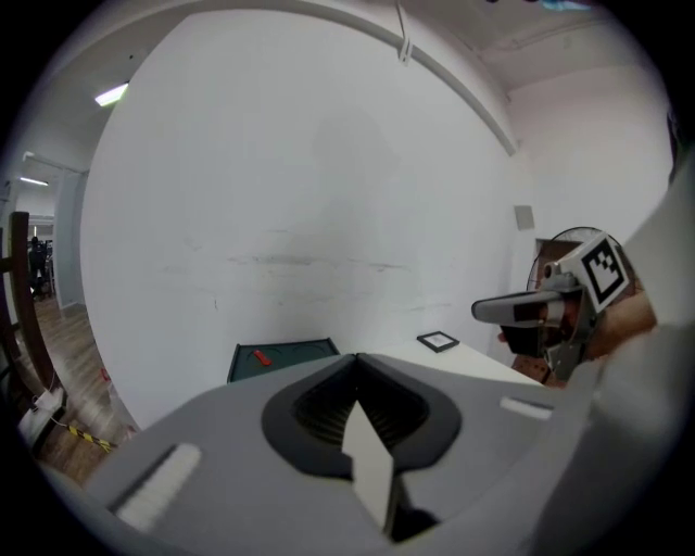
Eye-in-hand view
Input: For the box located at (281, 357) and pixel (482, 270), whose distance to the camera is larger?
Output: pixel (482, 270)
Input: For pixel (383, 256) and pixel (291, 345), whose distance to the camera is larger?
Output: pixel (383, 256)
Input: quick q: pixel (294, 204) under 30 cm from the cam? (yes/no)
Output: no
Input: At what distance from the camera does pixel (273, 133) appear? Use centimeters.
Output: 31.0 cm
Input: Depth reading at pixel (326, 180)? Use centimeters.
Output: 38.6 cm
Input: What is the depth value of pixel (289, 319)? Use centimeters.
Output: 40.6 cm
Input: Distance of the box located at (281, 357) relative to pixel (273, 133)? Use centimeters.
Output: 55.1 cm
